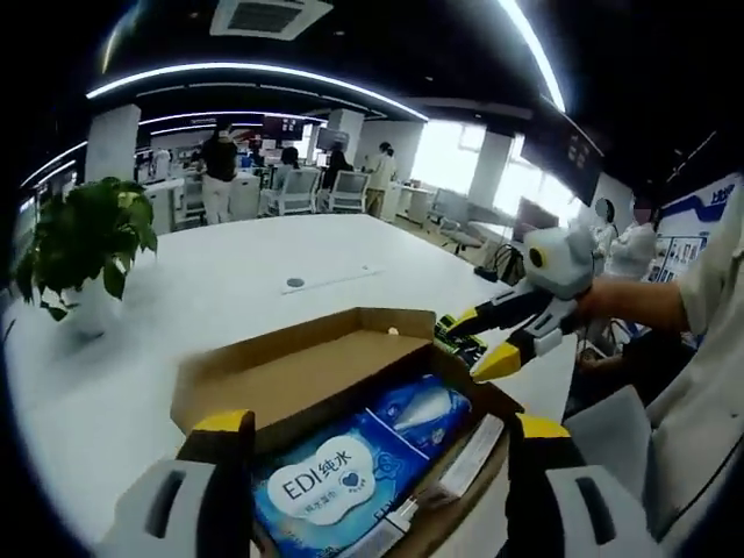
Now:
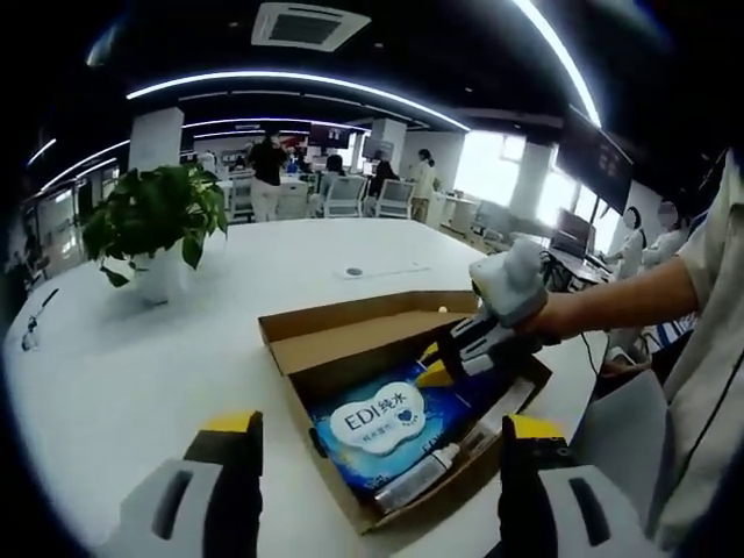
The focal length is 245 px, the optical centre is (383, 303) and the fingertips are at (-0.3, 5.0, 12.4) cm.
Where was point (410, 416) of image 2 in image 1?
[357, 480]
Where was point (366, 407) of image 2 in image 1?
[306, 471]
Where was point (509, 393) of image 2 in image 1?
[476, 437]
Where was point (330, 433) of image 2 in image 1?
[269, 501]
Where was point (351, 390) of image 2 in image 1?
[287, 450]
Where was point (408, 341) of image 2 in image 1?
[353, 384]
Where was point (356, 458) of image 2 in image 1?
[301, 529]
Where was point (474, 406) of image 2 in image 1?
[433, 457]
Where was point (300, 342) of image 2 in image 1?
[228, 389]
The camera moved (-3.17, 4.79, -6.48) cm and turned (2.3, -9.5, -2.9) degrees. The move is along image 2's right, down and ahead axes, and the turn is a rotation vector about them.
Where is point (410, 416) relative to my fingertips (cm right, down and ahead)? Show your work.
Match in image 1: (357, 480)
Lens distortion: too large to triangulate
Depth by eye ≈ 24.3 cm
Right of the camera ≈ 2.9 cm
Down from the camera ≈ 12.2 cm
Offset = (right, down, depth) - fingertips = (2.9, 12.2, 24.3) - (-0.3, 5.0, 12.4) = (3.2, 7.2, 11.9) cm
Between the fingers? no
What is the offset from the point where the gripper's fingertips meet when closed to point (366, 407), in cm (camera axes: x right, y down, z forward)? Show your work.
Match in image 1: (306, 471)
Lens distortion: too large to triangulate
Depth by eye ≈ 25.1 cm
Right of the camera ≈ -1.9 cm
Down from the camera ≈ 11.4 cm
Offset = (right, down, depth) - fingertips = (-1.9, 11.4, 25.1) - (-0.3, 5.0, 12.4) = (-1.6, 6.4, 12.7) cm
Between the fingers? no
